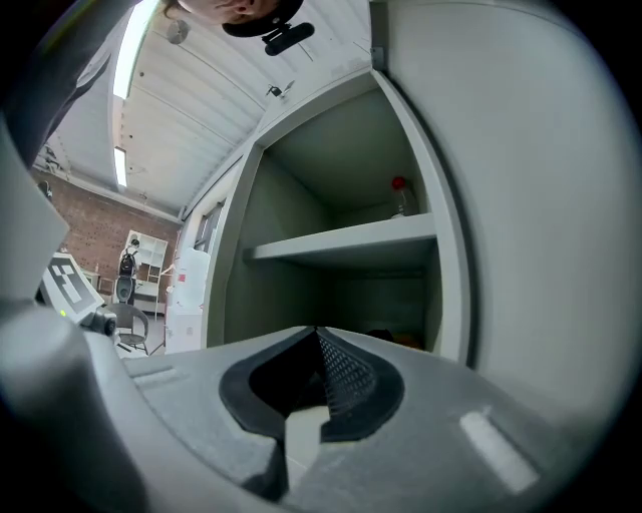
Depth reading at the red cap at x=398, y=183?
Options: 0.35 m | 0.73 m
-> 0.35 m
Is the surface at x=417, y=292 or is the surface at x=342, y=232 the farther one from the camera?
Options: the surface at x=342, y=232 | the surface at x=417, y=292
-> the surface at x=417, y=292
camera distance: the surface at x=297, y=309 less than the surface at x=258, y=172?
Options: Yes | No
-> No
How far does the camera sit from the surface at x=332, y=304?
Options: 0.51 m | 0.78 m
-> 0.51 m
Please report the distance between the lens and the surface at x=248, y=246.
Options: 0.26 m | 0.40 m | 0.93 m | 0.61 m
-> 0.26 m
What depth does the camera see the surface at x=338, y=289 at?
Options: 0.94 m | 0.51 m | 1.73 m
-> 0.51 m
